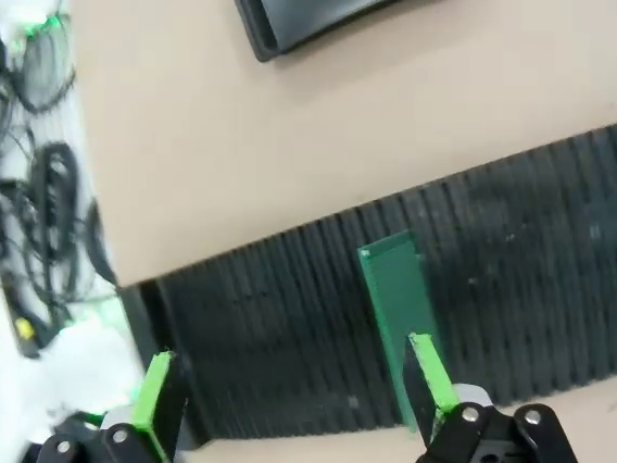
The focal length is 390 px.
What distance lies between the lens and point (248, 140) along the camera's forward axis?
1.112ft

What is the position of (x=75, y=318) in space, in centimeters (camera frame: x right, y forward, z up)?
(-45.7, 66.3, -16.5)

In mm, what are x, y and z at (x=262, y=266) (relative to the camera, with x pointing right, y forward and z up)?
(-38, 320, -29)

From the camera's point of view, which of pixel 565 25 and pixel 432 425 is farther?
pixel 565 25

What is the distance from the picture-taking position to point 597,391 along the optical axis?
238 millimetres

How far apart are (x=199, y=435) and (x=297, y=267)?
20.5 cm

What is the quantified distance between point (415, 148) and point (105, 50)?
1.279 feet

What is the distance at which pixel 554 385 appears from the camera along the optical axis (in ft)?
0.78

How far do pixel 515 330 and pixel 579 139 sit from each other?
0.466 ft

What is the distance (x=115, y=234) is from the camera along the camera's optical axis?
416 mm

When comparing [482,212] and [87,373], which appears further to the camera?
[87,373]

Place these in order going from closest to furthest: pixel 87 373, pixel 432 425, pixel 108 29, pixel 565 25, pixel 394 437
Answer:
1. pixel 432 425
2. pixel 565 25
3. pixel 394 437
4. pixel 108 29
5. pixel 87 373

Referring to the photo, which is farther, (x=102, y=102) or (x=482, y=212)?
(x=102, y=102)

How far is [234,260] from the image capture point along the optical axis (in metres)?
0.33

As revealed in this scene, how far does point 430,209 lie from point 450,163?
41mm

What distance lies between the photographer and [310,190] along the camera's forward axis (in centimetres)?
32.0

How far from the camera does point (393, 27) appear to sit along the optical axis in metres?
0.28

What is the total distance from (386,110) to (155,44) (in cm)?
26.6

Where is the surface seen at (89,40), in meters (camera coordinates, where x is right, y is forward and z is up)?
(-0.289, 0.422, 0.256)

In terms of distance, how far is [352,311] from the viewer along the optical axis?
293 millimetres

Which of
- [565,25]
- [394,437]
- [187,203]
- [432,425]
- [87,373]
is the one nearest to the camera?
[432,425]

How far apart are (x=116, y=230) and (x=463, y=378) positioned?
15.15 inches

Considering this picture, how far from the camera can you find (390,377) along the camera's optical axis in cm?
28.6
